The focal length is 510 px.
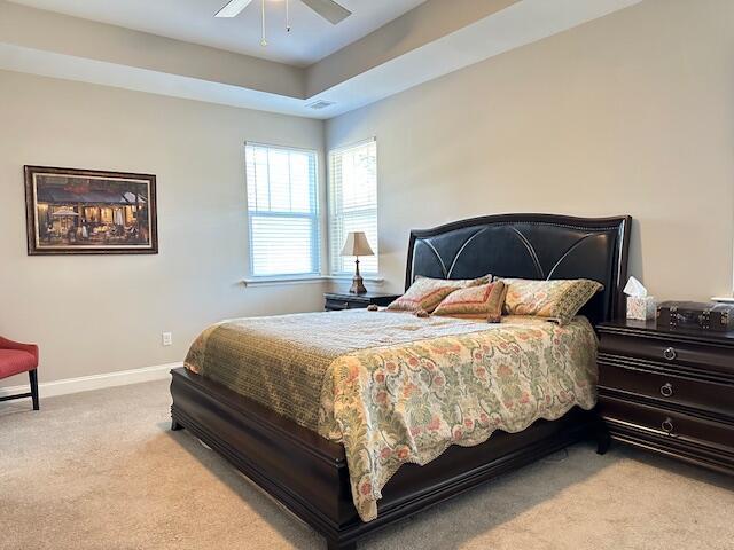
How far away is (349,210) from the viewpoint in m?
5.69

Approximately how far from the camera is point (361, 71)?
4.38 metres

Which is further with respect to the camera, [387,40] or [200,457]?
[387,40]

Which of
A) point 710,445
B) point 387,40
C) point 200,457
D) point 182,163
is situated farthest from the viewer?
point 182,163

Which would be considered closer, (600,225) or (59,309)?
(600,225)

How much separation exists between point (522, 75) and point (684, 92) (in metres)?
1.18

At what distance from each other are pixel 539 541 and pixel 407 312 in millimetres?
1933

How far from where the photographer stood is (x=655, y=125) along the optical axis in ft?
10.2

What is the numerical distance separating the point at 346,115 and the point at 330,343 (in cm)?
378

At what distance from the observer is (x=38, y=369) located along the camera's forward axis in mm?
4289

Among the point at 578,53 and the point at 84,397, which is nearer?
the point at 578,53

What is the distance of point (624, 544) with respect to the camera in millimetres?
2021

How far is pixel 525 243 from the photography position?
12.3 feet

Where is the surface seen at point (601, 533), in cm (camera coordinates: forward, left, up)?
(211, -97, -107)

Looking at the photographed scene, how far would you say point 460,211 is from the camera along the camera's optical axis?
4.38m

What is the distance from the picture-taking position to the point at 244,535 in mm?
2135

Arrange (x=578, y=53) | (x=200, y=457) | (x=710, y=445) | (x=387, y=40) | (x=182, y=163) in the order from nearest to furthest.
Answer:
1. (x=710, y=445)
2. (x=200, y=457)
3. (x=578, y=53)
4. (x=387, y=40)
5. (x=182, y=163)

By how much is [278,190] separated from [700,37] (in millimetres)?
4013

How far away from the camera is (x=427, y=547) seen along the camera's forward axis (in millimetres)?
2029

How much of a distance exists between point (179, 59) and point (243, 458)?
3.42 metres

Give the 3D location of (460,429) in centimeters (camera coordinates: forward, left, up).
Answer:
(229, -42, -69)

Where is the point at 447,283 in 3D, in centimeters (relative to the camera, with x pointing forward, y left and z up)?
(391, -62, -7)

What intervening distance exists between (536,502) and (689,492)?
2.53 feet
